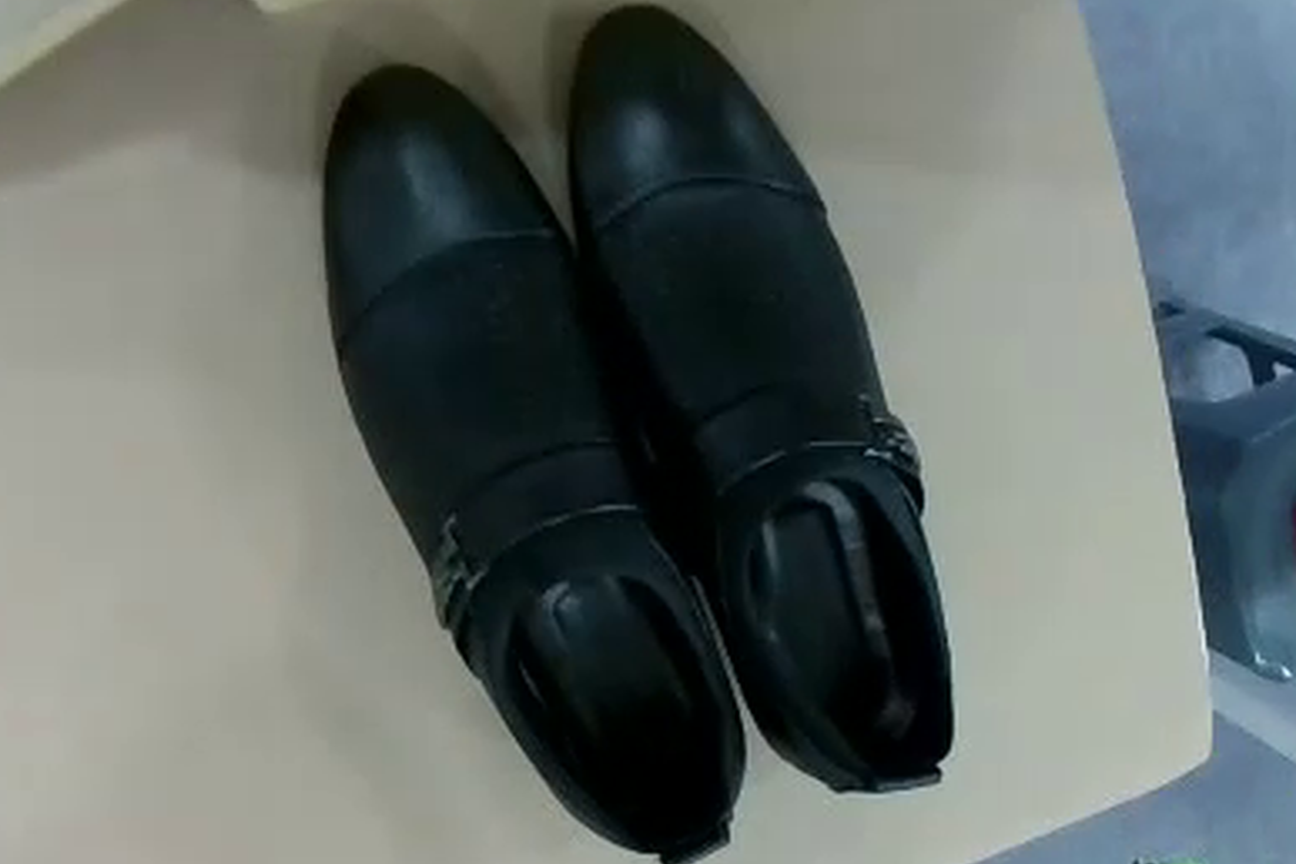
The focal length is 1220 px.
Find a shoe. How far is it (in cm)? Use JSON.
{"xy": [728, 326], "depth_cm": 35.3}
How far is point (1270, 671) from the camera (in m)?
1.058
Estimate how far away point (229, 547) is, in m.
0.418
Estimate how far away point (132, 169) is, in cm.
38.4
